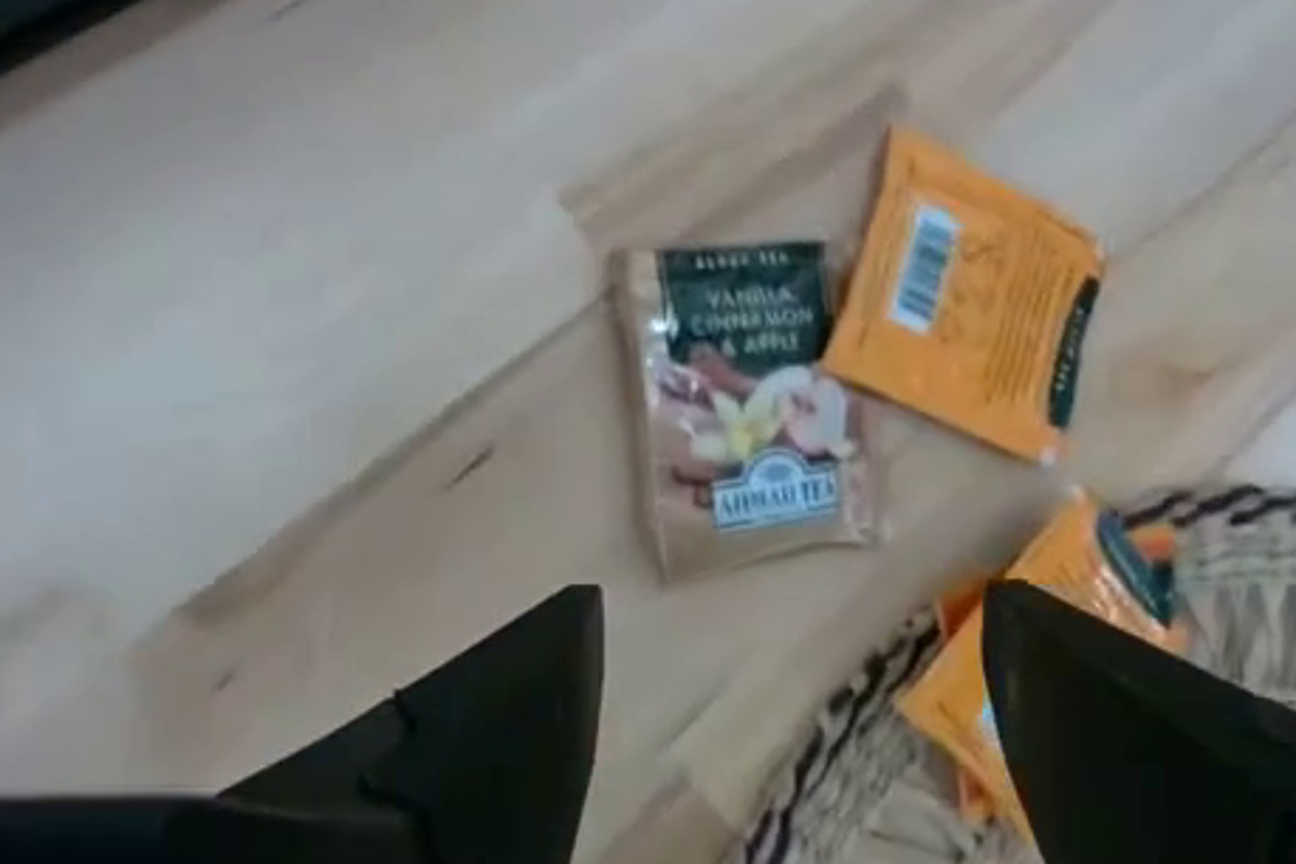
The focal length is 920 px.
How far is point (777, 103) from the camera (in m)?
0.215
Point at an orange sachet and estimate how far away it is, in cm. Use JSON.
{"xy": [978, 266], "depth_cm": 23.0}
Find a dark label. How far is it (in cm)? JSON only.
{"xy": [746, 292], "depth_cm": 21.2}
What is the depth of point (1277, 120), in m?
0.272
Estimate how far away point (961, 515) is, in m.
0.240
